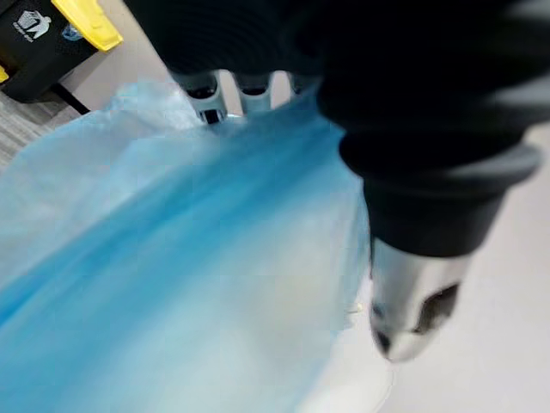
Distance, the surface at (124, 358) to the surface at (220, 361)? In centimeters, please. -> They're about 3.1 cm apart.
Distance, the surface at (294, 32) to the surface at (189, 83)? In centimeters, please. -> They're about 9.1 cm apart.
Distance, the surface at (296, 138) to the surface at (211, 71)? In centimeters, please. -> They're about 4.5 cm apart.
Could you check if the surface at (189, 83) is closer to the camera than 26 cm? Reply YES or NO. -> YES
does the camera sit more than 2.4 cm from the surface at (294, 32)
Reply YES or NO. -> YES
Less than 11 cm between the lens and the surface at (440, 227)? Reply YES or NO. -> YES
I want to know how far the surface at (220, 361) is from the camera. In centimeters, please. -> Looks like 9.4 cm.
Work out how far the surface at (211, 71) is from the camera's viewpoint. In centimeters, please. -> I'd say 10.2 cm.
